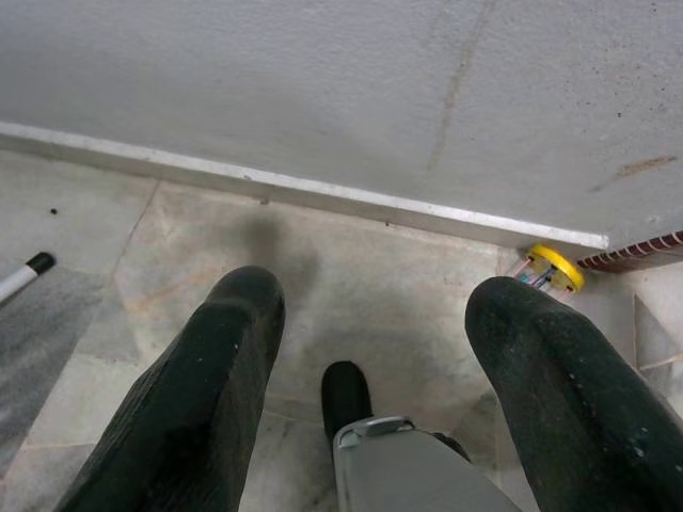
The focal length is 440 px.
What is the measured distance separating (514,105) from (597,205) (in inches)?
8.80

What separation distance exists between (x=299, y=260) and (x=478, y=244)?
291mm

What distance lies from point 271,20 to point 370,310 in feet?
1.527

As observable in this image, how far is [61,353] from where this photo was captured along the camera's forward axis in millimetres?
669

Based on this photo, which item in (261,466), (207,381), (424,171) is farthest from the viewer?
(261,466)

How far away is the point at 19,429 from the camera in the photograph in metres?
0.645

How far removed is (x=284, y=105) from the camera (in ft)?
1.426

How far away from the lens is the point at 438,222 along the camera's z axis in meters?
0.655

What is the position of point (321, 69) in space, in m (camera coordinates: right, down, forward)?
(-0.020, -0.156, 0.366)

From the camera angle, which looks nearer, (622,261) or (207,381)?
(207,381)

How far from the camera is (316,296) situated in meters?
0.694

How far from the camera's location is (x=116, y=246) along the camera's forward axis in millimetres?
707

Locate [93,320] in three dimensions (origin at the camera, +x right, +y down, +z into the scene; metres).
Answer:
(-0.396, 0.103, 0.680)

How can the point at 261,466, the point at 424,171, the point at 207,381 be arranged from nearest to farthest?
the point at 207,381
the point at 424,171
the point at 261,466

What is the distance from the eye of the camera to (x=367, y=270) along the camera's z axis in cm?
70.4

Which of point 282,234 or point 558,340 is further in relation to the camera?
point 282,234

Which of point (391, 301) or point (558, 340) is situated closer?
point (558, 340)

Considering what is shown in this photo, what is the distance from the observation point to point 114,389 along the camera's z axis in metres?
0.657

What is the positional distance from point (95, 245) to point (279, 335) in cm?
72.5

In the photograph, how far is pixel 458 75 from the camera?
335mm

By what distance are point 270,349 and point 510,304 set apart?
4.9 centimetres

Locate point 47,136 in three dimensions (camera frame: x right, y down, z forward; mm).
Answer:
(-447, -179, 648)
